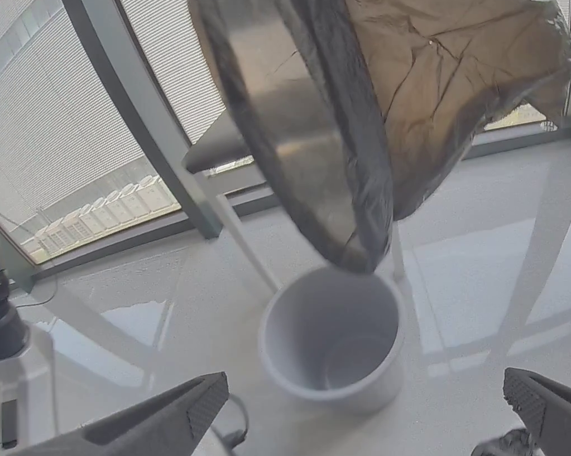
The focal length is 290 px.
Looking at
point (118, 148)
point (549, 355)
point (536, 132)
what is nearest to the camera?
point (549, 355)

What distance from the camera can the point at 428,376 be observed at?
491 mm

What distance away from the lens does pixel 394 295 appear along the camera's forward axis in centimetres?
39.9

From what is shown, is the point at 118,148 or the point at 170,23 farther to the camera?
the point at 118,148

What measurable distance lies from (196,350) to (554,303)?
92.5 cm

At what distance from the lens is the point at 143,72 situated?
0.853m

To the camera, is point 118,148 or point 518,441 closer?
point 518,441

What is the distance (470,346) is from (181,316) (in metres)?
0.819

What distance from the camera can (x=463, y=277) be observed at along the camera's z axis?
60.4 cm

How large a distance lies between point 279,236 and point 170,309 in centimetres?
43.7

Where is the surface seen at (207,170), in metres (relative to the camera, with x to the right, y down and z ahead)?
(-0.144, -0.103, 0.531)

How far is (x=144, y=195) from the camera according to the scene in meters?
1.187

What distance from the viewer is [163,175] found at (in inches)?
37.44

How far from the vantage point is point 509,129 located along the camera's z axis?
0.836 m

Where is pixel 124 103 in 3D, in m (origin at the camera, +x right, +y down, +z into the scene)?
(-0.490, -0.359, 0.797)

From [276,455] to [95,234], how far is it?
1.300m

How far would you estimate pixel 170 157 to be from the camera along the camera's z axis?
0.936 m

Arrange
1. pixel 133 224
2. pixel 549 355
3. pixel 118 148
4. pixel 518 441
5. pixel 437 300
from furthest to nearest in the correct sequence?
pixel 133 224, pixel 118 148, pixel 437 300, pixel 549 355, pixel 518 441

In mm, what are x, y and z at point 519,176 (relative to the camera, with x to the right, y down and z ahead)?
(760, -179, 741)

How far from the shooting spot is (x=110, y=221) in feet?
4.206

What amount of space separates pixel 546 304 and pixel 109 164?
58.77 inches

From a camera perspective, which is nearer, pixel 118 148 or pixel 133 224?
pixel 118 148

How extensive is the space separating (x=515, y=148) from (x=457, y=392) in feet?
2.951
